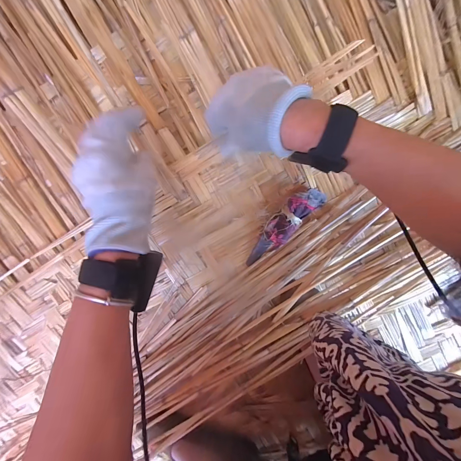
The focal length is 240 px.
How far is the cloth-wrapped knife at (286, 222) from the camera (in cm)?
35.0
